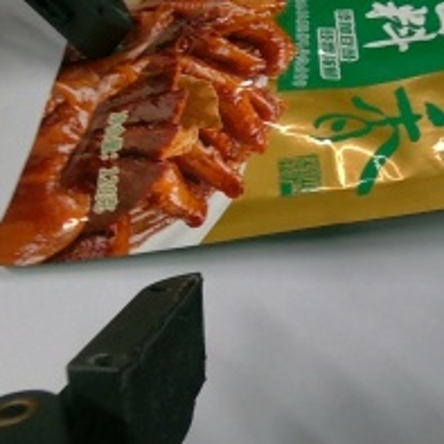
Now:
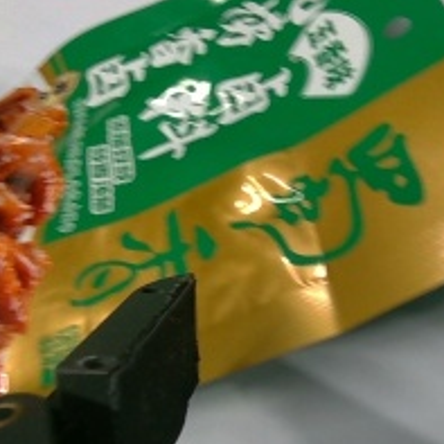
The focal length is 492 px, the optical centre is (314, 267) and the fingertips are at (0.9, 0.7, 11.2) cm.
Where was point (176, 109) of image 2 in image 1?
[397, 15]
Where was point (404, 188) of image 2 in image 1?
out of view
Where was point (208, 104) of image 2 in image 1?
[427, 17]
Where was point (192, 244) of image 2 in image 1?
[423, 115]
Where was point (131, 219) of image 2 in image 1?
[360, 88]
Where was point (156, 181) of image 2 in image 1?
[380, 65]
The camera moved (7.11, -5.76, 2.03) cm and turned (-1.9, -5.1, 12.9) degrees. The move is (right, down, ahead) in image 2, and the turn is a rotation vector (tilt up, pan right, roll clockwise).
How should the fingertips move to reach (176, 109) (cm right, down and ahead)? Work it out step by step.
Match in image 1: (397, 15)
Lens distortion: small
With the camera's turn undone = (397, 15) rotated by (1.9, 5.1, -12.9) degrees = (382, -27)
Shift in x = 382 - 176 = 206 px
Pixels from centre = 382 - 314 = 68 px
Depth = (focal length * move right - pixels from centre * move ahead) / shift = (492 * 7.11 - 68 * 2.03) / 206 = (3498.12 - 138.04) / 206 = 3360.08 / 206 = 16.3 cm
Right of the camera = (x - centre x) * depth / focal length = (176 - 314) * 16.3 / 492 = -4.6 cm
Down from the camera = (y - centre y) * depth / focal length = (109 - 267) * 16.3 / 492 = -5.2 cm
From the fingertips = (right, down, depth) - fingertips = (-4.6, -5.2, 16.3) - (0.9, 0.7, 11.2) = (-5.5, -5.9, 5.1) cm
Is that point where the fingertips would close? no
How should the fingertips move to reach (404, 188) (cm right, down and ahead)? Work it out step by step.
Match in image 1: out of view, so can't triangulate
Depth ~ 12.2 cm
Right of the camera = (x - centre x) * depth / focal length = (404 - 314) * 12.2 / 492 = 2.2 cm
Down from the camera = (y - centre y) * depth / focal length = (188 - 267) * 12.2 / 492 = -2.0 cm
From the fingertips = (right, down, depth) - fingertips = (2.2, -2.0, 12.2) - (0.9, 0.7, 11.2) = (1.3, -2.7, 1.0) cm
Is that point where the fingertips would close? no
